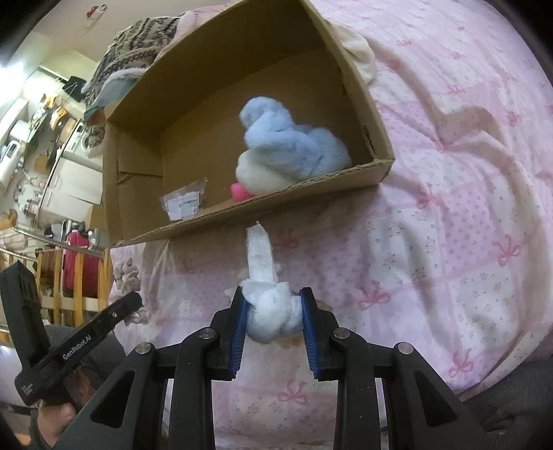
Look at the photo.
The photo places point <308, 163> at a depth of 5 inches.
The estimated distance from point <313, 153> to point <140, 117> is 10 inches.
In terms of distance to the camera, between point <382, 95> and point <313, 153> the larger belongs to point <382, 95>.
